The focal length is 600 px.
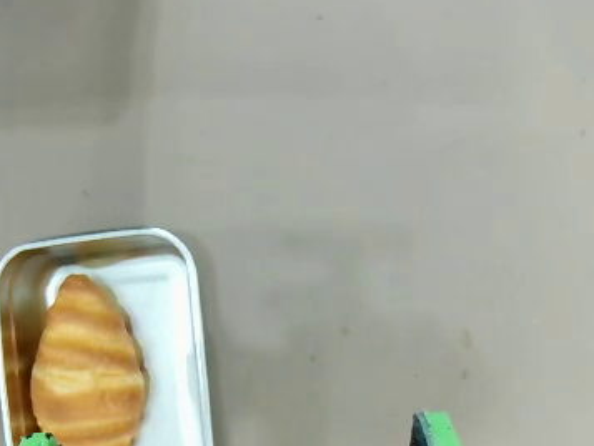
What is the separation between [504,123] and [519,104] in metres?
0.019

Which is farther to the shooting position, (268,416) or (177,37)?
(177,37)

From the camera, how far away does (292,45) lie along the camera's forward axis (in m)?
0.398

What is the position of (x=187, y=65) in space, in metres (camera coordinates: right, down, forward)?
(-0.072, -0.108, 0.397)

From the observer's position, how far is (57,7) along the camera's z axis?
407 mm

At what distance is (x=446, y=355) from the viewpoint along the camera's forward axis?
0.370m

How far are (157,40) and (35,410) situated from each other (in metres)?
0.258

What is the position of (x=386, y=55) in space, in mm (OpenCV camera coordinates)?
(62, -113, 396)

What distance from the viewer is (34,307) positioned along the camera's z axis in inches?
14.21

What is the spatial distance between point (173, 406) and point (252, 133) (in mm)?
183

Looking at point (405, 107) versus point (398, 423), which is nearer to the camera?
point (398, 423)

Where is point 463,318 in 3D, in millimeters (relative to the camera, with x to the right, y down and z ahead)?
(107, 59, 373)

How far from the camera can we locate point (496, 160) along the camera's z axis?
385 mm

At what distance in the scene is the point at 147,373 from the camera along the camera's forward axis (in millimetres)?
368

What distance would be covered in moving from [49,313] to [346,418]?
0.199 meters

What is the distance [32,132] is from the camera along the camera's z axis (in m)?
0.394

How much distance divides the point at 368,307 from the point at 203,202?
124 mm

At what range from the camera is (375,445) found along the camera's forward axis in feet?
1.196

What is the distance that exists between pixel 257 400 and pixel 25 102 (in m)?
0.264

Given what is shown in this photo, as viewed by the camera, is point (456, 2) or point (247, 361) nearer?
point (247, 361)

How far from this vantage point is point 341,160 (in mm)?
387
